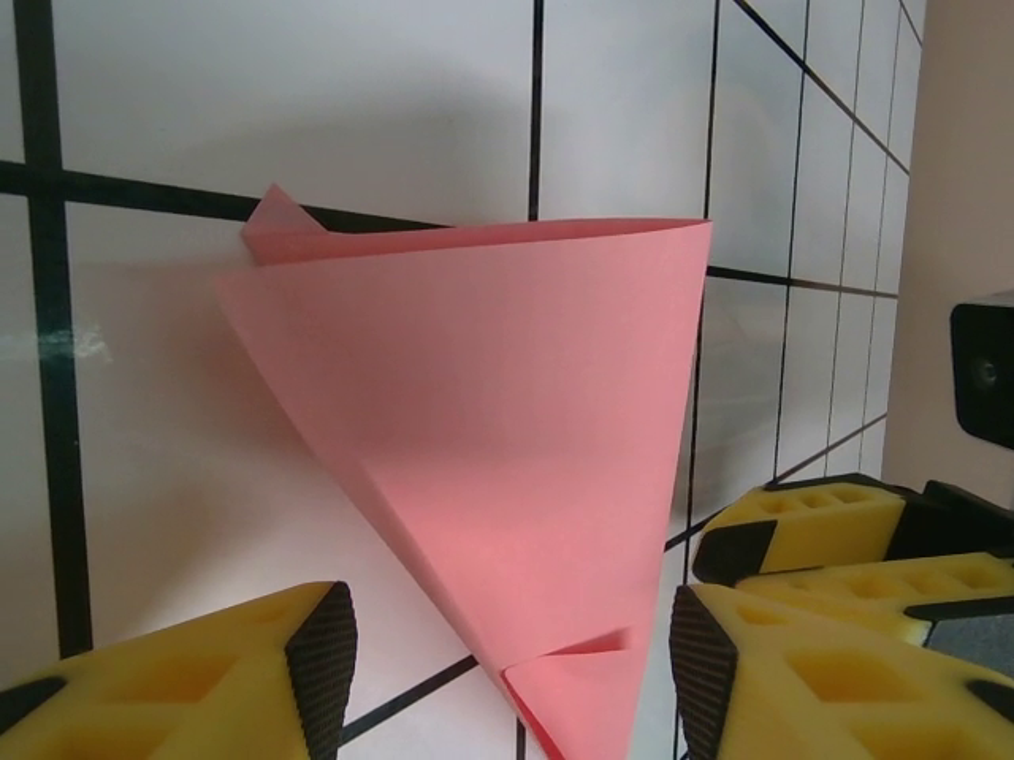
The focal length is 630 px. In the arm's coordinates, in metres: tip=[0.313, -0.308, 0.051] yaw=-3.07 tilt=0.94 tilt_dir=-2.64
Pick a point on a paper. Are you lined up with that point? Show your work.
Paper: at (484, 379)
Where the gripper would land if lowered vertically: (347, 547)
Offset right in the picture: about 0.011 m
Offset up in the picture: about 0.032 m
Picture right, in the arm's axes = (cos(yaw), sin(yaw)) = (cos(-3.07), sin(-3.07)) = (-0.997, -0.072)
Picture up, in the arm's axes = (-sin(yaw), cos(yaw)) = (0.072, -0.997)
Move = offset right * picture right + offset up * picture up = 0.011 * (-0.997, -0.072) + 0.032 * (0.072, -0.997) = (-0.009, -0.033) m
Target = tip + move = (0.313, -0.308) + (-0.009, -0.033) = (0.304, -0.341) m
Distance to move = sqrt((-0.009)^2 + (-0.033)^2) = 0.034 m
Lined up (within 0.02 m)? 0.034 >= 0.02, so no
